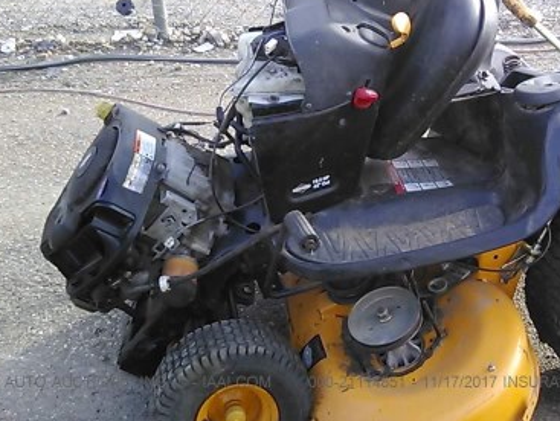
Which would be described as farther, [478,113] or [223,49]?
[223,49]

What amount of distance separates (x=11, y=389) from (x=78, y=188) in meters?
0.86

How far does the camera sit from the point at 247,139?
2442mm

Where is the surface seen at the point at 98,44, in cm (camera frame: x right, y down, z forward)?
(-106, -96, 503)

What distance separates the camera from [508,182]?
244 centimetres

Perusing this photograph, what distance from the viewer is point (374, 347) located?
2.27 metres

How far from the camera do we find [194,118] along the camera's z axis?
14.2 ft

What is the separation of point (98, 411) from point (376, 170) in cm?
115

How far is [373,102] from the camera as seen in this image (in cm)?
222

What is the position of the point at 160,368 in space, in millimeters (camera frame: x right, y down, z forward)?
(-320, 425, 2330)

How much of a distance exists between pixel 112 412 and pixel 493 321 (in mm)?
1214

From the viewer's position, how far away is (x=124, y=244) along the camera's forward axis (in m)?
2.30

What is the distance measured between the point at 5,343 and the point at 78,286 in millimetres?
758

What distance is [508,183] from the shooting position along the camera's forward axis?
95.9 inches

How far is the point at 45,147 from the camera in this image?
409 centimetres

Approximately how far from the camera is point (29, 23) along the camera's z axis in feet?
17.3

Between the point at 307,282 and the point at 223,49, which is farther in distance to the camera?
the point at 223,49

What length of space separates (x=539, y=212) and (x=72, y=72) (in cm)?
320

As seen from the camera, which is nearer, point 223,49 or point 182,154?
point 182,154

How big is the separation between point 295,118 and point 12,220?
183 centimetres

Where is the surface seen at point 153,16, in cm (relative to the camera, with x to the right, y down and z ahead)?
(-77, -119, 525)
